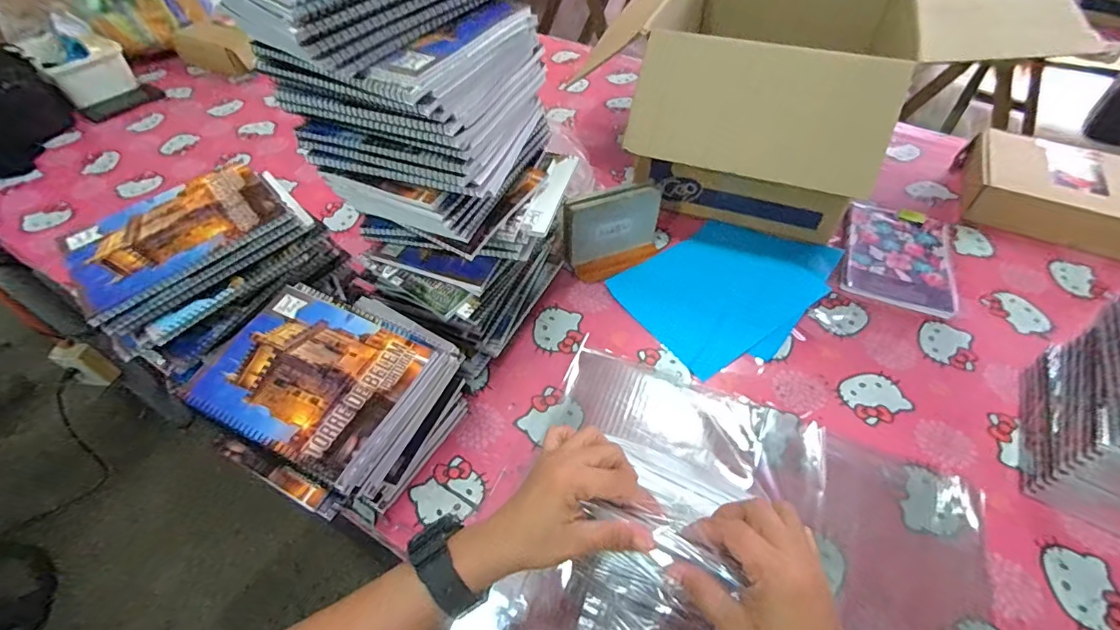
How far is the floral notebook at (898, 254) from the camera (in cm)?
80.5
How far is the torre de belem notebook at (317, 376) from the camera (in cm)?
48.4
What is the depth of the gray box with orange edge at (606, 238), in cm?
77.4
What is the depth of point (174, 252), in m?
0.514
